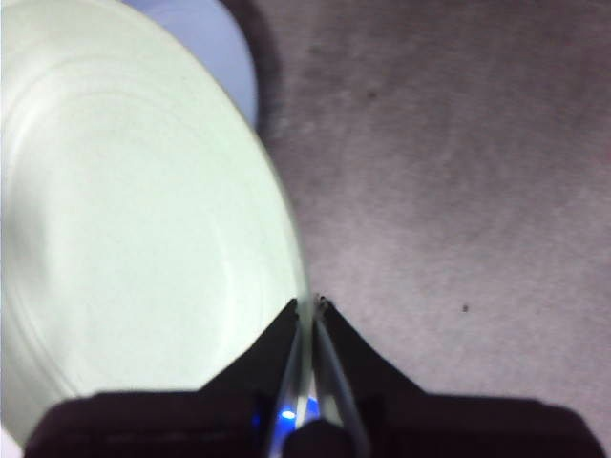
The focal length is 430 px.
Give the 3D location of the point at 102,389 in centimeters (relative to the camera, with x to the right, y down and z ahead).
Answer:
(-9.2, 7.1, 18.9)

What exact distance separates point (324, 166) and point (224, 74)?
120 millimetres

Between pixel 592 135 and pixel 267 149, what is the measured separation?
231mm

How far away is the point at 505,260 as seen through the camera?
29.4 cm

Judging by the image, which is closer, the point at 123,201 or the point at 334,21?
the point at 123,201

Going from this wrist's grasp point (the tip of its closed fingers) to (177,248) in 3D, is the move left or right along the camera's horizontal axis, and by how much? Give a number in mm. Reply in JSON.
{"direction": "left", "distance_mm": 52}

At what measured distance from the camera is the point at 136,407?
0.055 metres

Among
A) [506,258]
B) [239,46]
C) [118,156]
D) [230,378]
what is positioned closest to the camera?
[230,378]

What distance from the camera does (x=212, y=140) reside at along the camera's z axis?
0.148m

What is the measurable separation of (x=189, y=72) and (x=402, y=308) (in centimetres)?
24.7

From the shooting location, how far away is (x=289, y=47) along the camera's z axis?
0.342 m

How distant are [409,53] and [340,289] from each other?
0.185 metres

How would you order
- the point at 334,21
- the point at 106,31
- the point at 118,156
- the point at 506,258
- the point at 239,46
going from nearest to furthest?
the point at 106,31
the point at 118,156
the point at 506,258
the point at 334,21
the point at 239,46

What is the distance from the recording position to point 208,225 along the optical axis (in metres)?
0.159

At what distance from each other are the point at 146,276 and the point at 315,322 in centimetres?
9.0

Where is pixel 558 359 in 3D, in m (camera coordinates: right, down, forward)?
(0.163, 0.088, 0.288)

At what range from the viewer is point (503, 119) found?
0.283 m

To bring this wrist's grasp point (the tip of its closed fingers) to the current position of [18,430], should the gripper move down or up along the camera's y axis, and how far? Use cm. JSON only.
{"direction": "down", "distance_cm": 6.5}

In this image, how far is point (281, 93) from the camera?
35.1 cm

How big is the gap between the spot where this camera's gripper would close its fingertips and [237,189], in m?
0.050

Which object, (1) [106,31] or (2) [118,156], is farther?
(2) [118,156]

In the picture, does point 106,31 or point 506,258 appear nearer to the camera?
point 106,31

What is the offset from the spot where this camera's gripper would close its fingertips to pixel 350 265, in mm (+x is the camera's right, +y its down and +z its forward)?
(30, 5, 211)

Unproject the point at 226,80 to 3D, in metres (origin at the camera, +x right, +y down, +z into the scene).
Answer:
(-0.074, -0.126, 0.369)

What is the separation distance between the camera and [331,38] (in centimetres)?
32.6

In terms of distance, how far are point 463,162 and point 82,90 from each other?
233mm

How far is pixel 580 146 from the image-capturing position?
0.874 feet
